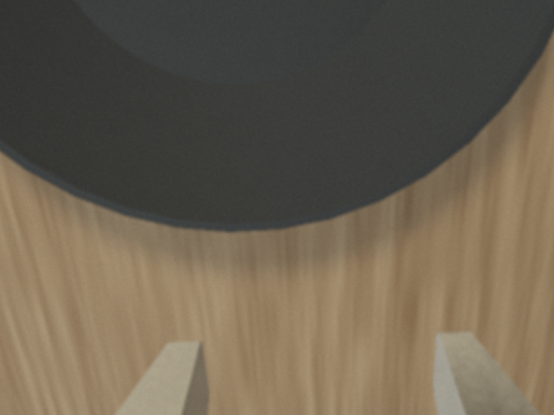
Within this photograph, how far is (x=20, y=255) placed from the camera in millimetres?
235

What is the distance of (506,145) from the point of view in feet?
0.677

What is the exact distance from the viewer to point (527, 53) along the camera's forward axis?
6.52 inches

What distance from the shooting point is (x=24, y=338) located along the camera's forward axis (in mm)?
255

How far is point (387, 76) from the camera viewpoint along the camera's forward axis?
0.185 m

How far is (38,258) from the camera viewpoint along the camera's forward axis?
23.5 centimetres
